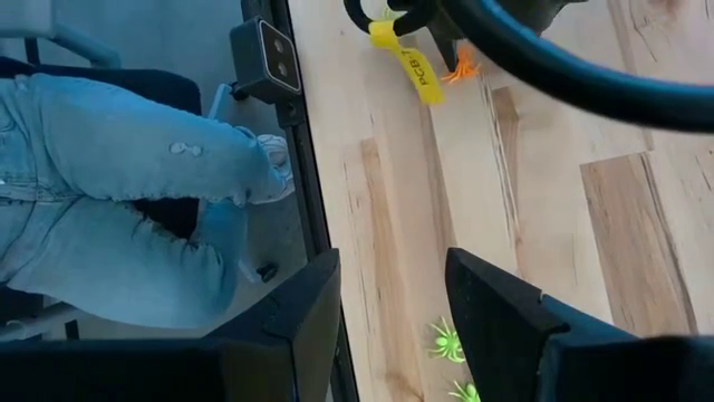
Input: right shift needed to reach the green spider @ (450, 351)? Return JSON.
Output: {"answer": true}
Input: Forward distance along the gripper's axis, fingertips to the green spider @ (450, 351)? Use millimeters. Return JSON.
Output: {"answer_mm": 110}
